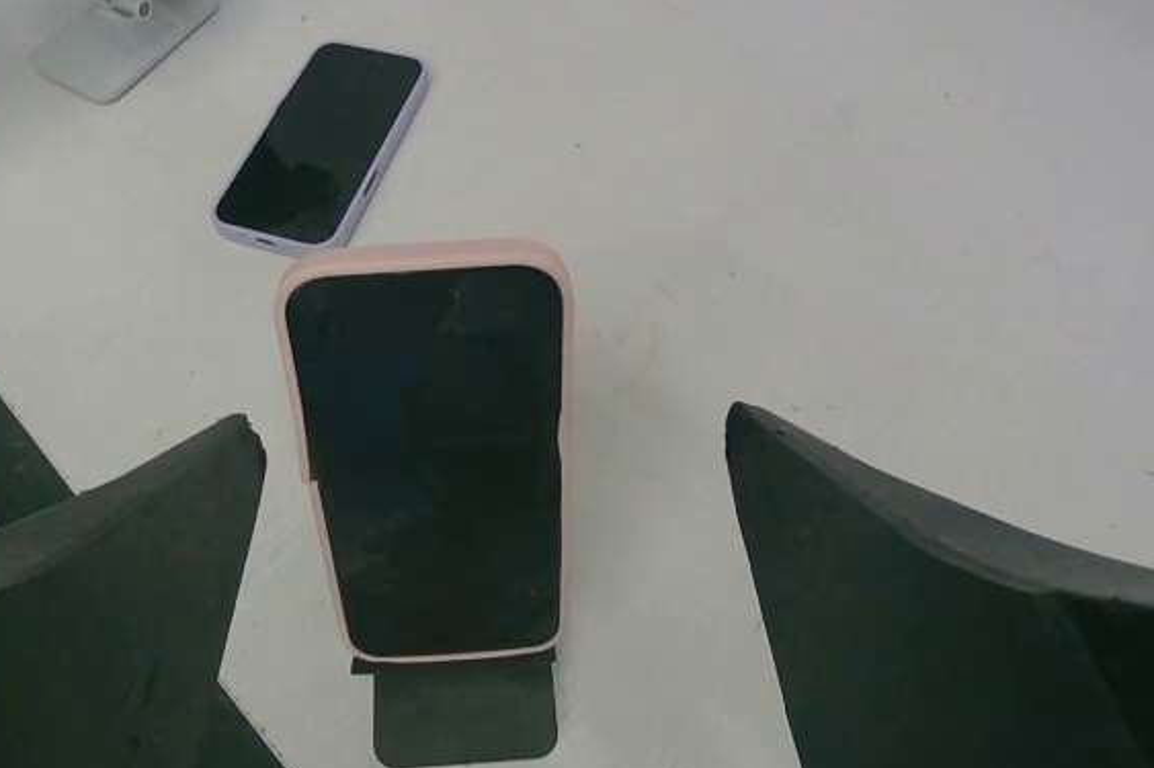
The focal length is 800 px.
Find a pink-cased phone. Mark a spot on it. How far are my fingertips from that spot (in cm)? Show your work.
Where the fingertips would meet: pixel (493, 427), depth ≈ 14.9 cm
Pink-cased phone: pixel (464, 254), depth ≈ 19.2 cm
Ahead = object depth − fingertip depth = 19.2 − 14.9 = 4.3 cm
Right of the fingertips ≈ -0.7 cm
Down from the fingertips ≈ -3.6 cm
Total distance = √(ahead² + right² + down²) = √(4.3² + (-0.7)² + (-3.6)²) = 5.7 cm
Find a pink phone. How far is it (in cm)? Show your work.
Position in the image: (427, 353)
Opposite edges: (299, 461), (569, 444)
Size in pixels = √((569 − 299)² + (461 − 444)²) = 271 px
True size ≈ 7.4 cm
Distance = focal length × true size ÷ size in pixels = 800 × 7.4 ÷ 271 = 21.8 cm
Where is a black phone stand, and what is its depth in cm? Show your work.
Position in the image: (464, 711)
Opposite edges: (374, 714), (554, 705)
Size in pixels = √((554 − 374)² + (714 − 705)²) = 180 px
True size ≈ 6.8 cm
Distance = focal length × true size ÷ size in pixels = 800 × 6.8 ÷ 180 = 30.2 cm
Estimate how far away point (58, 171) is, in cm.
45.0
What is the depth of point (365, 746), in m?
0.302
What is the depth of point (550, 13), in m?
0.512
